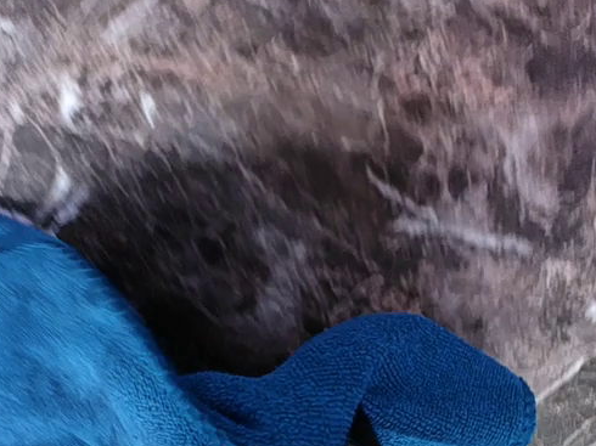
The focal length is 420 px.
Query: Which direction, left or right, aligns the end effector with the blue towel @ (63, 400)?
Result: Left.
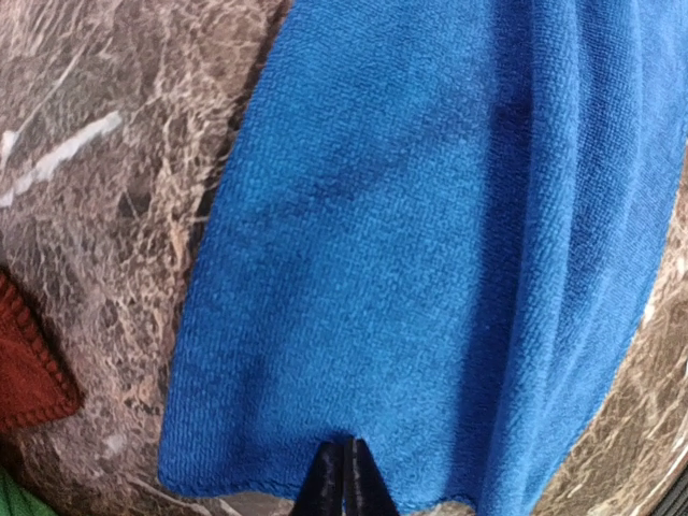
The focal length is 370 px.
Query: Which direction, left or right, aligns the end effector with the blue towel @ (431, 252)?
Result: Right.
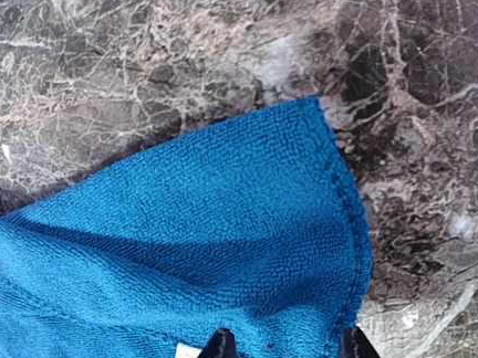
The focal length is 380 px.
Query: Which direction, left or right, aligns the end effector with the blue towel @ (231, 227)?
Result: Left.
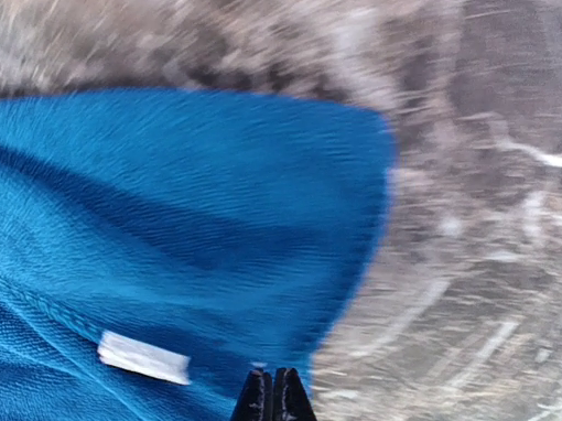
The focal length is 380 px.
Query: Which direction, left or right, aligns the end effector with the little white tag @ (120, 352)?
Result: Left.
